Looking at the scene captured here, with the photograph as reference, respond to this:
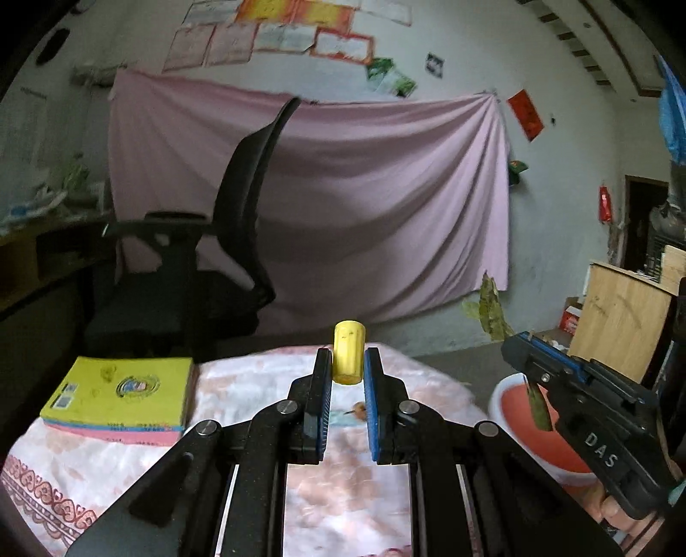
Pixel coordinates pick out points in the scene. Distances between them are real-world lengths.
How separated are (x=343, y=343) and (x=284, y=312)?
3.102ft

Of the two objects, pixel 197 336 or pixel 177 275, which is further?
pixel 197 336

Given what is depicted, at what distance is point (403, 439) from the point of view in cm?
6.5

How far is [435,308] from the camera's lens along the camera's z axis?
1.319 meters

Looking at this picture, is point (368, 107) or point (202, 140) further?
point (368, 107)

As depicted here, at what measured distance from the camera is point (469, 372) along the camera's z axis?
49.27 inches

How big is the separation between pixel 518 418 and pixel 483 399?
0.800 metres

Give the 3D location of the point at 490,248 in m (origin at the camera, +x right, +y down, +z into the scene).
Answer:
(0.781, -0.217, 1.252)

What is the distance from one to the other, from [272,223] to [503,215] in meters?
1.143

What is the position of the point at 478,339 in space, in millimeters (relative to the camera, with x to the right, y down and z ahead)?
(845, 317, 1497)

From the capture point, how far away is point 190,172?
0.760m

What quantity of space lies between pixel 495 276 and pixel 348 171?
3.116ft

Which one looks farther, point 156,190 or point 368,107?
point 368,107

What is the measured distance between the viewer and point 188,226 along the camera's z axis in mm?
367

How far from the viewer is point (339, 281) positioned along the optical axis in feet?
3.540

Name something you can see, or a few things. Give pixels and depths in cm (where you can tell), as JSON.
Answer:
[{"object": "small round brownish scrap", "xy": [359, 410]}, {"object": "flowered cloth", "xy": [240, 381], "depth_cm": 27.5}, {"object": "small yellow cap", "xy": [348, 358], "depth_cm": 11.8}, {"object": "yellow book", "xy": [122, 392]}, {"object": "black office chair", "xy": [184, 293], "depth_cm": 39.3}, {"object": "hanging pink sheet", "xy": [369, 206], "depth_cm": 102.0}]

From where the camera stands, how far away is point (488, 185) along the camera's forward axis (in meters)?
1.149

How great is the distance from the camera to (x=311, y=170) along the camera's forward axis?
3.022 ft
